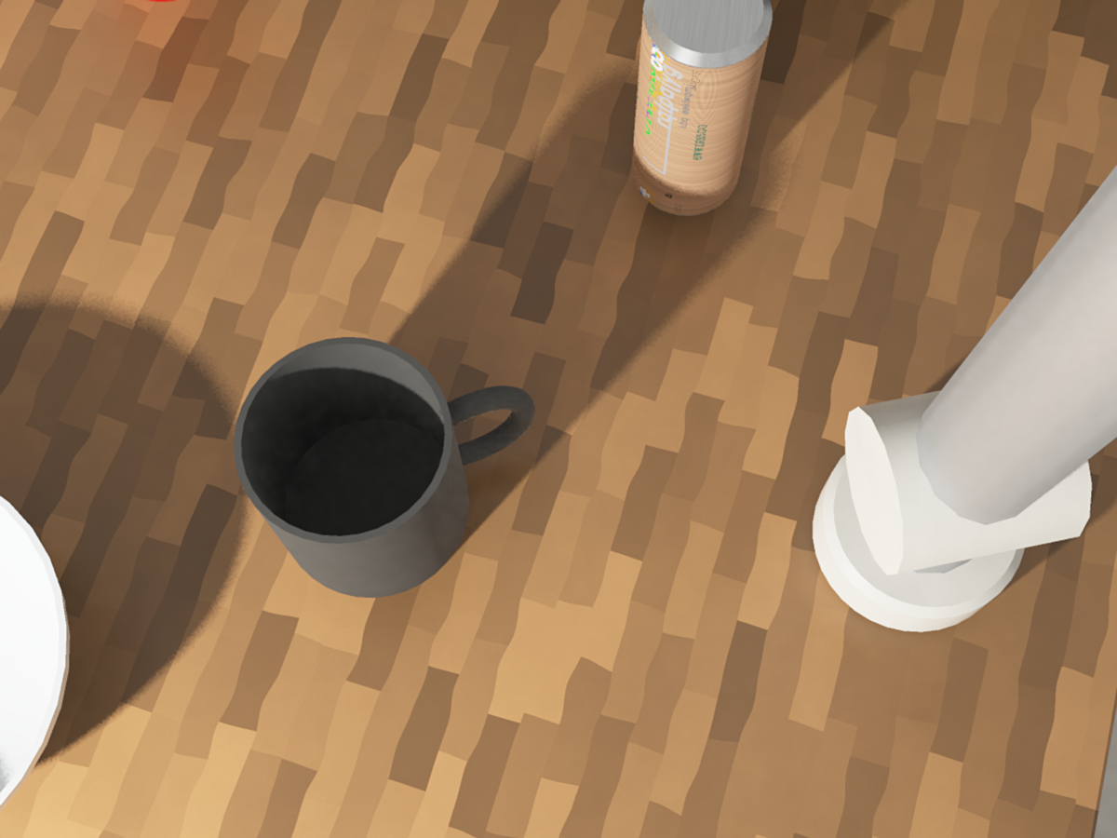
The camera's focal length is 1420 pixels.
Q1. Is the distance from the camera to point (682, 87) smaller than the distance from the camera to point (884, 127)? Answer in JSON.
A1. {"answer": true}

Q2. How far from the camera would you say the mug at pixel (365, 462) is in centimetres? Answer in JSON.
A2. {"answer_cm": 65.1}

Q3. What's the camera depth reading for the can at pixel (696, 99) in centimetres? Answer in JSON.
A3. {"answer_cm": 59.6}

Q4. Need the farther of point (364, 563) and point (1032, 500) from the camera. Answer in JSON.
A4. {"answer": "point (364, 563)"}

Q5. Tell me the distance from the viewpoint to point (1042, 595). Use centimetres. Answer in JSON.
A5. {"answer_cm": 63.0}

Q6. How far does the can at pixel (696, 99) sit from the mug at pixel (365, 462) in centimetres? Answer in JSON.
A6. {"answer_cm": 22.0}

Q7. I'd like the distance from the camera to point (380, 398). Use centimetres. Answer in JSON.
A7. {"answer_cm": 63.1}

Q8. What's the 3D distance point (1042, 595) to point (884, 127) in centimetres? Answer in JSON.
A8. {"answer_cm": 24.5}

